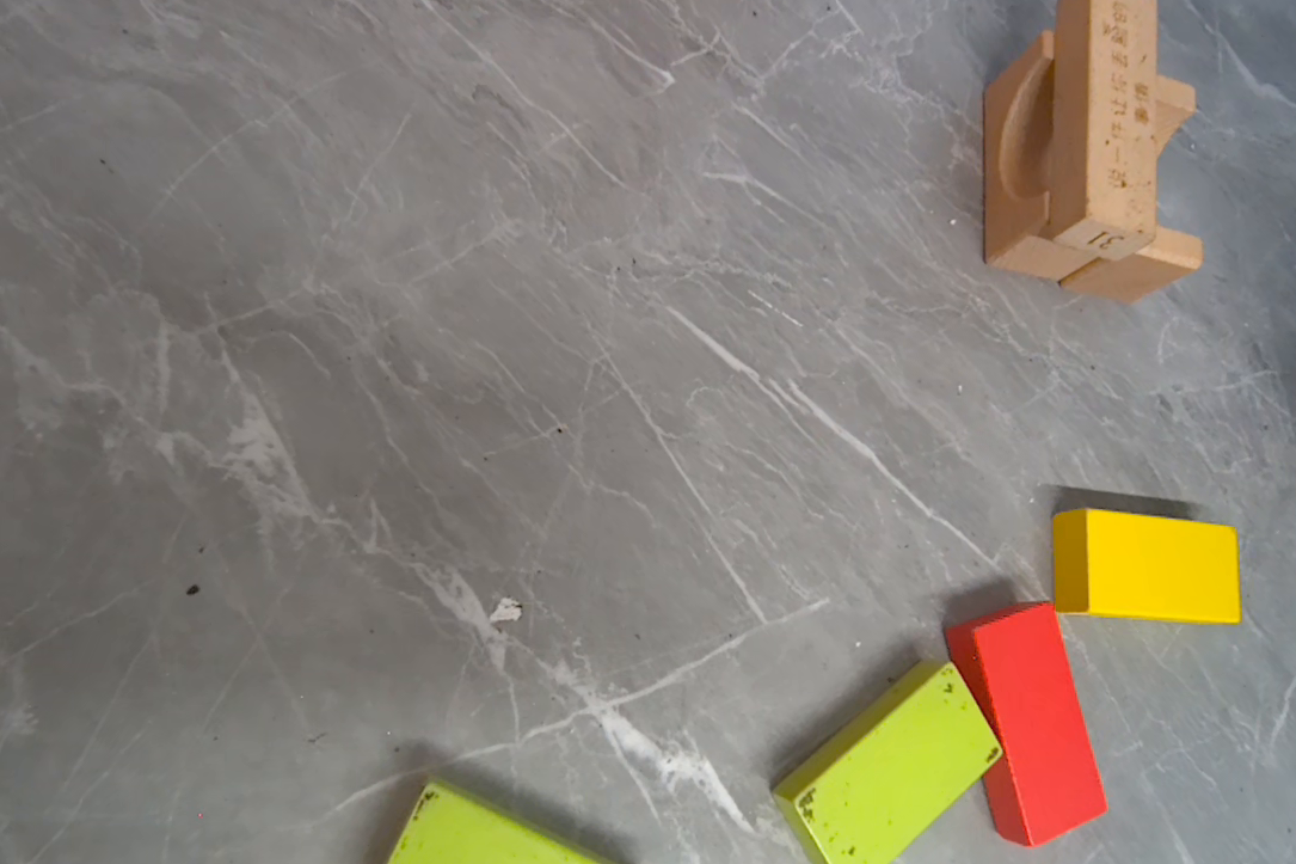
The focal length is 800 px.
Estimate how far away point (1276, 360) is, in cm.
29.9
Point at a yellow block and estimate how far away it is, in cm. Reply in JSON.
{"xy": [1147, 568], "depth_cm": 25.0}
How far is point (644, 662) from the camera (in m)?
0.215
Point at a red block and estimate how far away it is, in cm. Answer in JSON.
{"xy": [1027, 723], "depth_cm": 23.1}
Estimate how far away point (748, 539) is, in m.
0.228
